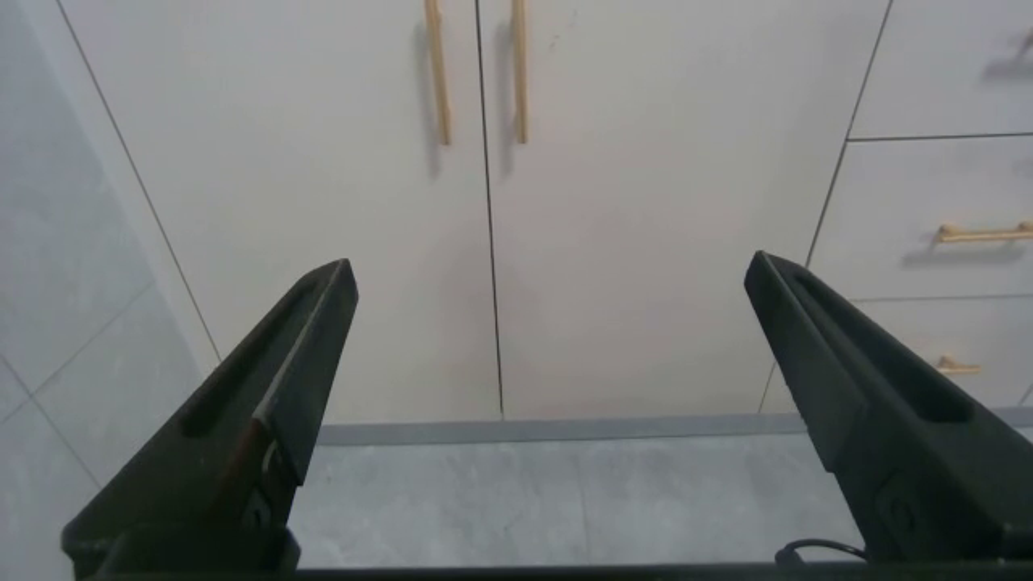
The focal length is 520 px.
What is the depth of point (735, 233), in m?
0.640
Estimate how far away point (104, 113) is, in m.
0.541
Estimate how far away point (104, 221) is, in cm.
57.8
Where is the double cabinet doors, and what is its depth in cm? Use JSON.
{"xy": [648, 210], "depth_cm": 62.0}
